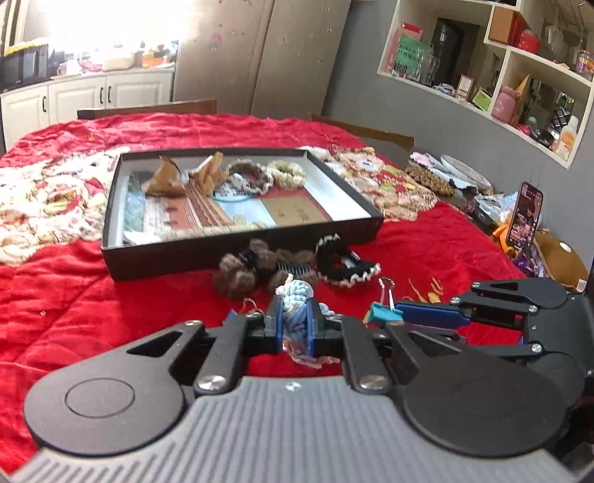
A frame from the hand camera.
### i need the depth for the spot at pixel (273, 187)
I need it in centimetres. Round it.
40 cm

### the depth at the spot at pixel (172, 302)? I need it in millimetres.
217 mm

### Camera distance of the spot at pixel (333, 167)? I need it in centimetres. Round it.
54 cm

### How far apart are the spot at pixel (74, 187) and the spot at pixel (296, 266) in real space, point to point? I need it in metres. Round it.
0.34 m

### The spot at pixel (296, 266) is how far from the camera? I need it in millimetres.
250 mm

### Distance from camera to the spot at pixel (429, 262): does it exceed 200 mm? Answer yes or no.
Yes

